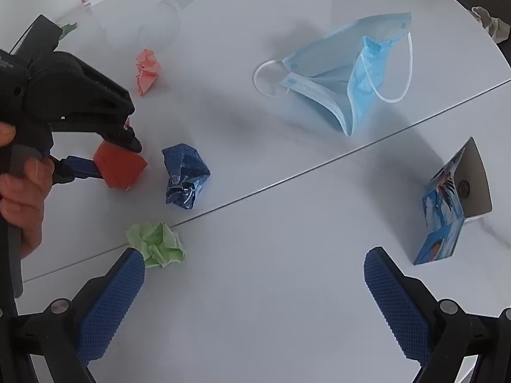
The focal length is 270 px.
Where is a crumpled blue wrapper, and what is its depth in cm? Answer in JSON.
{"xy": [184, 174], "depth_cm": 20.7}
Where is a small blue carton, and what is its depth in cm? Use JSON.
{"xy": [451, 202], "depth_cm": 14.9}
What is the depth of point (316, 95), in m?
0.22
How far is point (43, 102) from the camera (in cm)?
11.1
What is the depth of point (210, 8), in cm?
38.2
